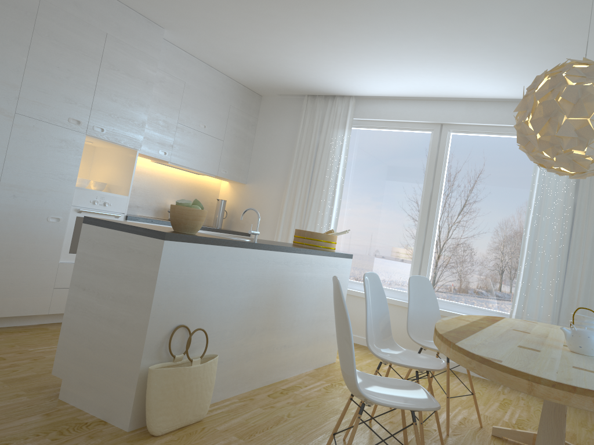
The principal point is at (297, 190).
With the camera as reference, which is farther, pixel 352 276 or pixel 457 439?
pixel 352 276

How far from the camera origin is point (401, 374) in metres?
4.45

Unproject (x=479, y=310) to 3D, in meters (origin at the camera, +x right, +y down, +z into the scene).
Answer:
(1.79, 1.18, 5.04)

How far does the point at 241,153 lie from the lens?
20.8 feet

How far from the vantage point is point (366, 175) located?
19.1 ft

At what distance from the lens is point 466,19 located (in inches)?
140

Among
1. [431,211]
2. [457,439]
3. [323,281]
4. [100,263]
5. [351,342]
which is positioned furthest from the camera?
[431,211]

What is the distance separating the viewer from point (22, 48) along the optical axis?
3613 mm

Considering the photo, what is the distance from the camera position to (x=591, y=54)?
3750mm

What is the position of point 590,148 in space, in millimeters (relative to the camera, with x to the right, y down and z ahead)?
(1423, -202, 2492)

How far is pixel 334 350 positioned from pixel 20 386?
251 cm

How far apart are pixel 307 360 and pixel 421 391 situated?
1885 millimetres

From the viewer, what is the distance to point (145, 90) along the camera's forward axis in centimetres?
463

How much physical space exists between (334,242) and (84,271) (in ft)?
7.32

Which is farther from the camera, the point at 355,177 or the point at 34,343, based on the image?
the point at 355,177

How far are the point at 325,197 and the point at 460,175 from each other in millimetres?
1482

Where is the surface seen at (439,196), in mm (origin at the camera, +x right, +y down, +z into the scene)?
(1501, 69, 5388)

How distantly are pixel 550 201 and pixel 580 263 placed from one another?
1.98 ft

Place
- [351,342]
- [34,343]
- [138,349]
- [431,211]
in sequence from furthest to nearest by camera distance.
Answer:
[431,211] > [34,343] > [138,349] > [351,342]

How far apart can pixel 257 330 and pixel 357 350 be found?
2.15 metres

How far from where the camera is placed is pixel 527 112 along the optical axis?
270cm

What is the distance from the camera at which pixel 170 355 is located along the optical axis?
2.61m
